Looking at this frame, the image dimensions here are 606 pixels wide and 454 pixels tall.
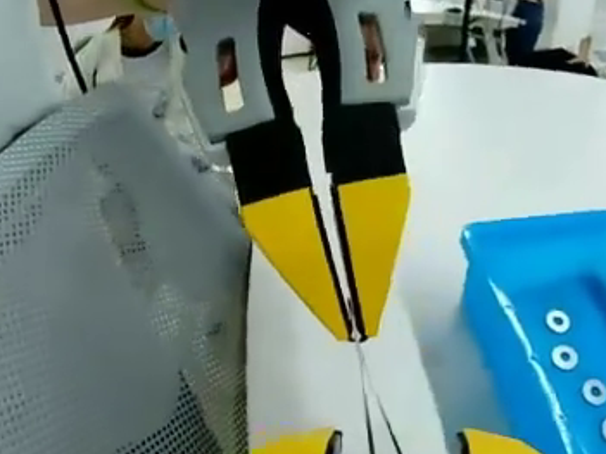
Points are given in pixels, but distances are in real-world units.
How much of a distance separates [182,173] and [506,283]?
0.222 metres

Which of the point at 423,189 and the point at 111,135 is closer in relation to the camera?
the point at 111,135

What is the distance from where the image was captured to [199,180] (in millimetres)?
254

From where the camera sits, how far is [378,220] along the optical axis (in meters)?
0.101

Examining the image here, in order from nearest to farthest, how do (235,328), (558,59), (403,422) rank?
(403,422), (235,328), (558,59)

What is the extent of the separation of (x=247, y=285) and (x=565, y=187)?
292mm

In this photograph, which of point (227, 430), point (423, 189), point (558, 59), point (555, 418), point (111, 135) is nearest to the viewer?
point (555, 418)

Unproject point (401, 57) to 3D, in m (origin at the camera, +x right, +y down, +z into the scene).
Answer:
(0.028, -0.053, 0.102)

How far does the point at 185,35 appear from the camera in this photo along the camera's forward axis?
0.341 feet

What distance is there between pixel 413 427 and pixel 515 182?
0.243m

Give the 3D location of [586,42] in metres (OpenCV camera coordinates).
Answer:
(1.511, -1.132, 1.425)

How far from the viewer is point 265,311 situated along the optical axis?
0.724ft

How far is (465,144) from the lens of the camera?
0.356m

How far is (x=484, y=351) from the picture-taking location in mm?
164

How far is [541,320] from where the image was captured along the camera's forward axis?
172 millimetres

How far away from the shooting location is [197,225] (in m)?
0.241

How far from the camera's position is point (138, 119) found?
21.9 centimetres

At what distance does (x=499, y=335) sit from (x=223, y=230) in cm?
19.4

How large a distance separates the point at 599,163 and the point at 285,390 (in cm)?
39.2

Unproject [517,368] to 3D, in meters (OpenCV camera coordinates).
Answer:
(0.086, 0.059, 0.124)

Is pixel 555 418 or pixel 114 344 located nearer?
pixel 555 418

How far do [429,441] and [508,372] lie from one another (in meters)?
0.049

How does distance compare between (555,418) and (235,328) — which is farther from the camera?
(235,328)
